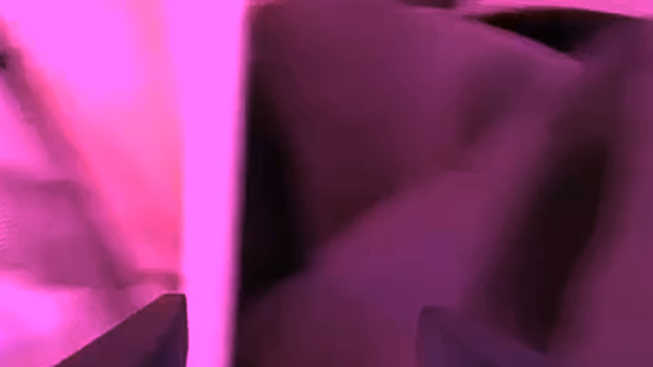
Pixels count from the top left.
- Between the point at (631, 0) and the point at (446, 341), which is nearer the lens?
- The point at (446, 341)
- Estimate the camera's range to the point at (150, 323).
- Approx. 8.8 centimetres
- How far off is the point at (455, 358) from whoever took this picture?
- Approx. 9.2 centimetres
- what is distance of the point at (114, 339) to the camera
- Approx. 8.1 centimetres
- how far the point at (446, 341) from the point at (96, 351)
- Approx. 5.3 centimetres
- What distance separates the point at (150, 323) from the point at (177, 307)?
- Approx. 0.9 centimetres
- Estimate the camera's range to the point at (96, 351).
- Approx. 7.7 centimetres
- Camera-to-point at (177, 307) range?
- Approx. 9.7 centimetres
